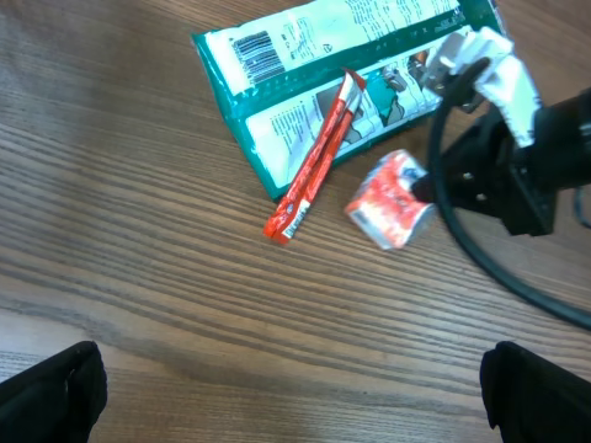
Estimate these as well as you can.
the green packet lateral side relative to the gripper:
left
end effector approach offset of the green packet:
270 millimetres
